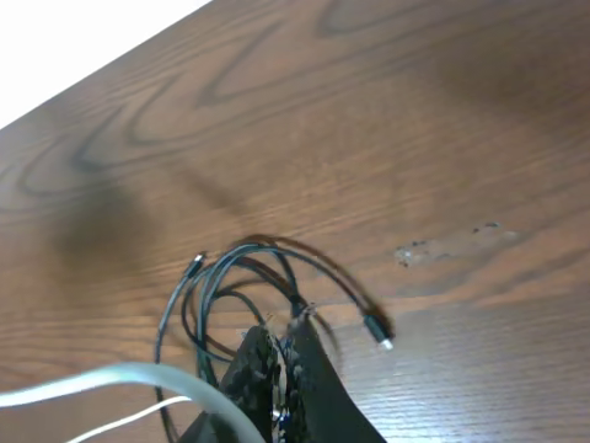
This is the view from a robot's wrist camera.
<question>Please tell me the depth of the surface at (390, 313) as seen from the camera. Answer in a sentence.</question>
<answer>The z-distance from the camera to the surface at (390, 313) is 30.7 centimeters.</answer>
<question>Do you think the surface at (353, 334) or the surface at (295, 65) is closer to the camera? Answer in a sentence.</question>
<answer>When the surface at (353, 334) and the surface at (295, 65) are compared by distance to the camera, the closer is the surface at (353, 334).</answer>
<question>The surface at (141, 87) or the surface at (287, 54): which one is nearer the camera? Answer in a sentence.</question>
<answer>Out of the surface at (141, 87) and the surface at (287, 54), closest to the camera is the surface at (287, 54).</answer>
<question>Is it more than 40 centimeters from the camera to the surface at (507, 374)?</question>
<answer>No</answer>
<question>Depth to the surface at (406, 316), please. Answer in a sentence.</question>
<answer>The distance between the lens and the surface at (406, 316) is 30.3 centimeters.</answer>
